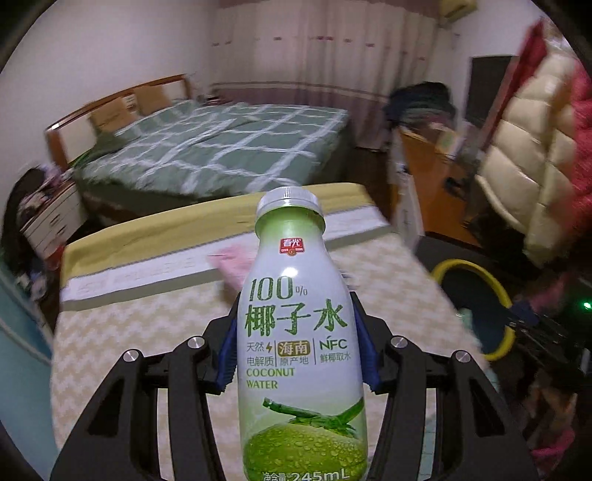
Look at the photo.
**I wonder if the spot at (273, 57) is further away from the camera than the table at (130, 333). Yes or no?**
yes

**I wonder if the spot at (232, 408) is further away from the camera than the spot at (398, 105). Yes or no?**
no

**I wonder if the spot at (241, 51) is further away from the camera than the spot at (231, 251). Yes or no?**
yes

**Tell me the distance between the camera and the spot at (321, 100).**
approx. 2.49 meters

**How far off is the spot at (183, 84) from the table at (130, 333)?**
approx. 3.10 meters

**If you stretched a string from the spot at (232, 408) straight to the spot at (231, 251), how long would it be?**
approx. 0.18 meters

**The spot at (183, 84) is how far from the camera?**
approx. 2.11 meters

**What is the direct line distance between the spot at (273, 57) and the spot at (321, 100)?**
approx. 0.91 meters

